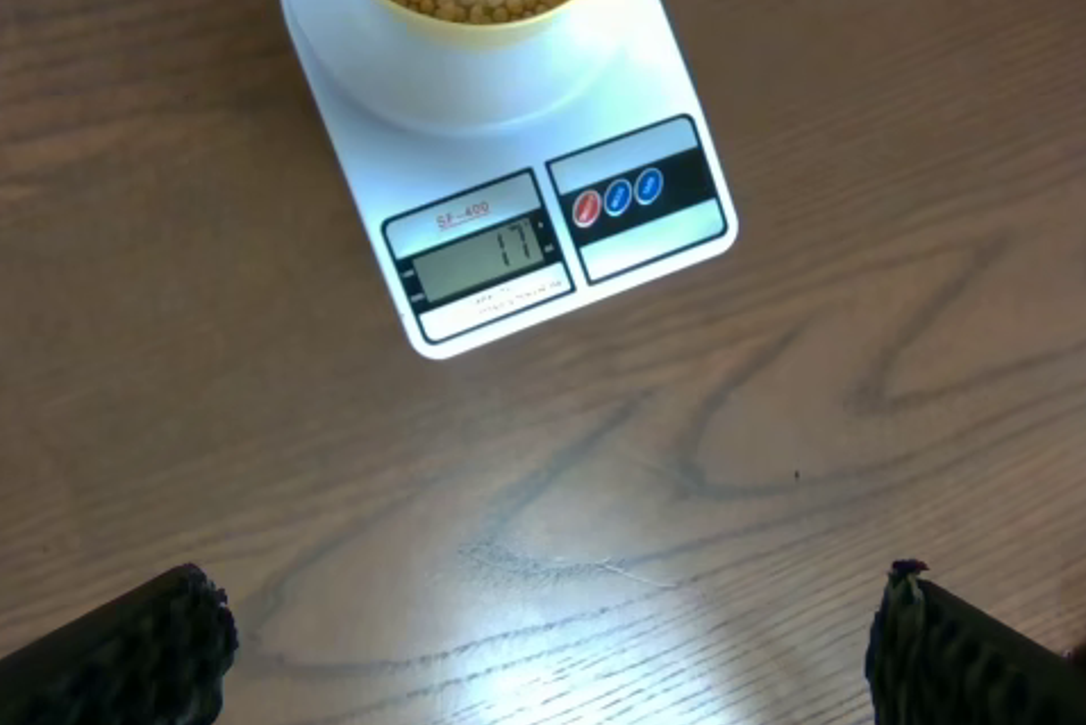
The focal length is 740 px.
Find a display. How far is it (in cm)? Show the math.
Pixel: (485, 257)
Edges: (421, 280), (534, 239)
Apparent span = √((534 − 421)² + (280 − 239)²) = 120 px
True span ≈ 5.0 cm
Depth = focal length × true span ÷ apparent span = 740 × 5.0 ÷ 120 = 30.8 cm
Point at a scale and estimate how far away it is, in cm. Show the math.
Pixel: (519, 130)
Edges: (342, 163), (673, 37)
Apparent span = √((673 − 342)² + (163 − 37)²) = 354 px
True span ≈ 15.0 cm
Depth = focal length × true span ÷ apparent span = 740 × 15.0 ÷ 354 = 31.4 cm
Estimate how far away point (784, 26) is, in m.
0.345
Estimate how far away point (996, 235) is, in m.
0.354
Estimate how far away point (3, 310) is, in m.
0.306
